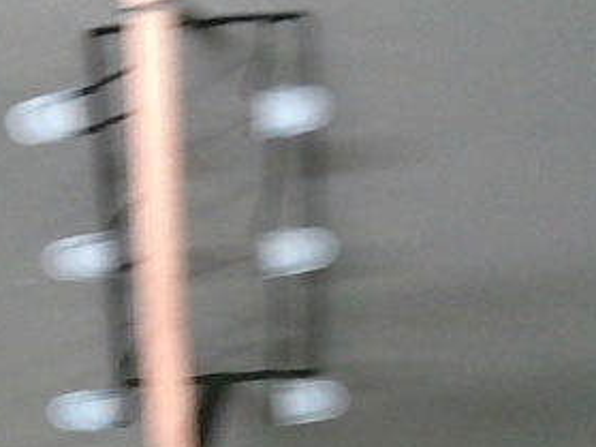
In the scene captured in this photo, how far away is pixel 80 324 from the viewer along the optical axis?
1.748 feet

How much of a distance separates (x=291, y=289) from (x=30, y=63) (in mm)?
212

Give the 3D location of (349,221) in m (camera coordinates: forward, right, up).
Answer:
(0.522, 0.031, 0.000)

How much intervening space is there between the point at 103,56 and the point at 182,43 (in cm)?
4.9

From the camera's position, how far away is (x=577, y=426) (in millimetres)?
543

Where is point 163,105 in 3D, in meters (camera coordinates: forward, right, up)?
(0.340, -0.055, 0.047)

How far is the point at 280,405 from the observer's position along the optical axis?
540 mm

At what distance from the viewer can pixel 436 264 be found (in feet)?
1.727

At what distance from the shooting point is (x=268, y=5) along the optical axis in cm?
50.1

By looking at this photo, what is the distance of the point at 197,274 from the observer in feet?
1.731

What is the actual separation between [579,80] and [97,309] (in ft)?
1.084

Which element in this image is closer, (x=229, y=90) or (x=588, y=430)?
(x=229, y=90)

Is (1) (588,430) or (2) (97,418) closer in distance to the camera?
(2) (97,418)

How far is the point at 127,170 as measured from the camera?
1.696 feet

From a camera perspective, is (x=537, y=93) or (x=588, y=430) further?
(x=588, y=430)

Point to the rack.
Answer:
(182, 253)

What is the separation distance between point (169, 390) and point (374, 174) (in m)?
0.218

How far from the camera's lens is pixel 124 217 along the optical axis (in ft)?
1.713
